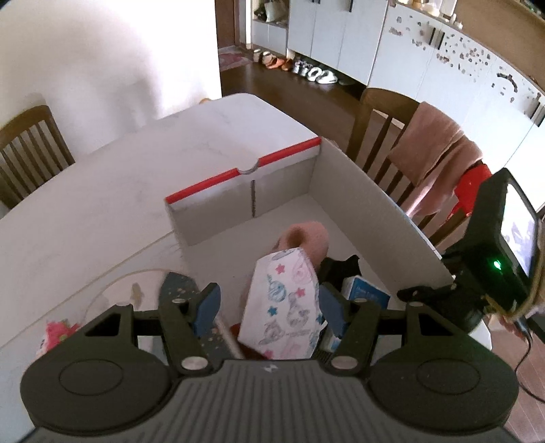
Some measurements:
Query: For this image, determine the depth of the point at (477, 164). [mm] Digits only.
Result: 446
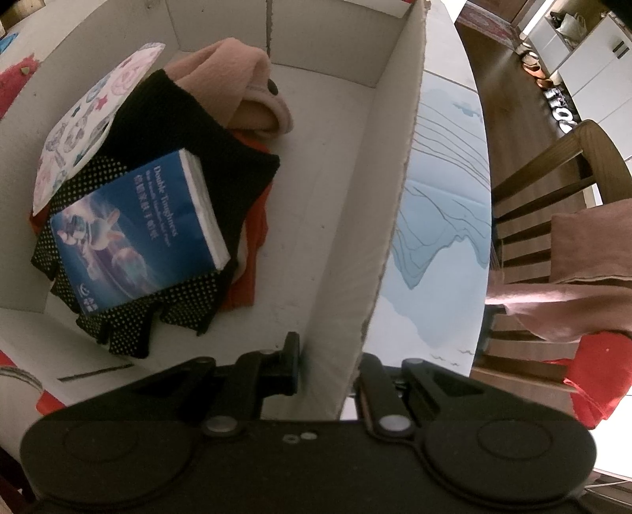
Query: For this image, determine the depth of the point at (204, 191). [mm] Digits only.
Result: 111
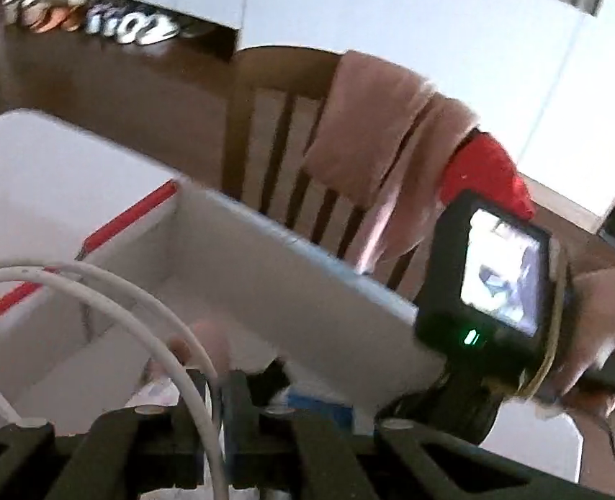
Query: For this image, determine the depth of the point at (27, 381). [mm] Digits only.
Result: 346
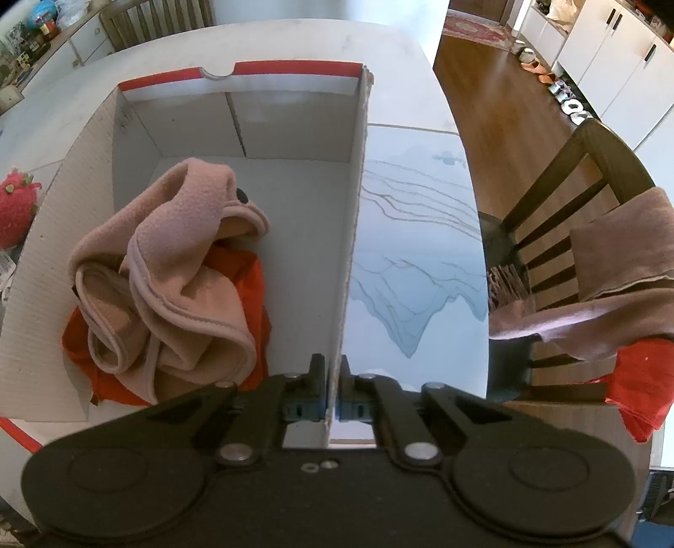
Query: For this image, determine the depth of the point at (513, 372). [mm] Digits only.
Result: 522
